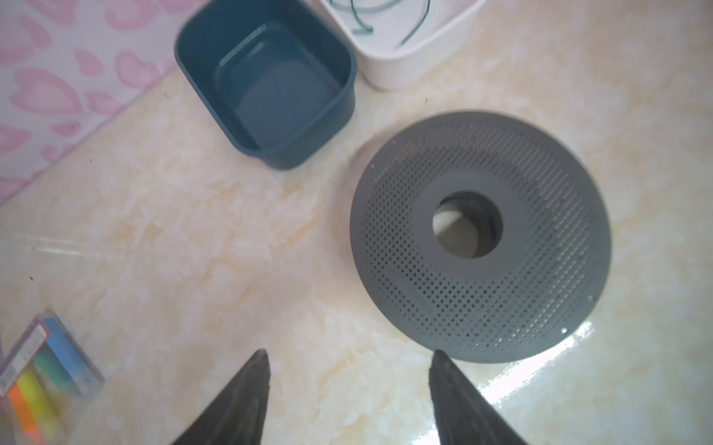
<question>As the gripper's camera sees it, which way, up or down, to aim at the white bin located at (417, 65)?</question>
<answer>Move the hand up.</answer>
<question>Camera view: the white bin located at (417, 65) left or right of the gripper?</question>
<answer>I'm going with right.</answer>
<question>How much reach is still needed along the approach axis to get level with the white bin located at (417, 65), in metres?</question>
<answer>The white bin located at (417, 65) is 0.267 m ahead.</answer>
